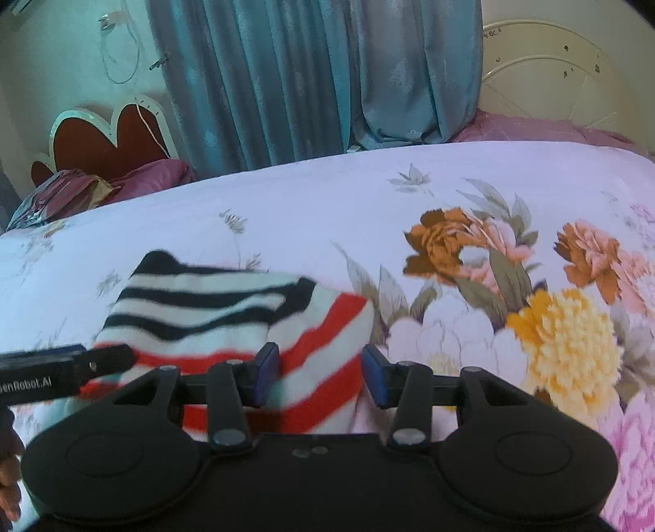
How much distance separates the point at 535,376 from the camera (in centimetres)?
16.5

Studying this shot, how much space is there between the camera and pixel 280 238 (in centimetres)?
31.9

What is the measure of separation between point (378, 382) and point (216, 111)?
1.525 m

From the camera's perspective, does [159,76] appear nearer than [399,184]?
No

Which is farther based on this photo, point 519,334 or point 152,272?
point 152,272

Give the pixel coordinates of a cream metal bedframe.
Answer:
(565, 61)

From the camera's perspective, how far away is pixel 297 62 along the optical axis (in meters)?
1.096

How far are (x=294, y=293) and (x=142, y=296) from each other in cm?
12.3

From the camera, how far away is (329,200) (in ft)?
1.167

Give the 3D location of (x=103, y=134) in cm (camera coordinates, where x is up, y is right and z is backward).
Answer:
(86.3, -129.0, -131.0)

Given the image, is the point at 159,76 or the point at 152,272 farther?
the point at 159,76

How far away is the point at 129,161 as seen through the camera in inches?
56.50

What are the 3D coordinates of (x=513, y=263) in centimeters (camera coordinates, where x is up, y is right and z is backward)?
(1.4, 17.5, -23.7)

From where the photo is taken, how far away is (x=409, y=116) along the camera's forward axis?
1.158 m

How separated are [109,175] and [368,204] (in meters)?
1.876

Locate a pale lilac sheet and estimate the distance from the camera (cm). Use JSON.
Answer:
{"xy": [327, 197], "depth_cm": 36.2}

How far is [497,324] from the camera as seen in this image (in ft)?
0.661

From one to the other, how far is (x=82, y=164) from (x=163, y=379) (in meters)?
2.149

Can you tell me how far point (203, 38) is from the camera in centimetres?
101.0
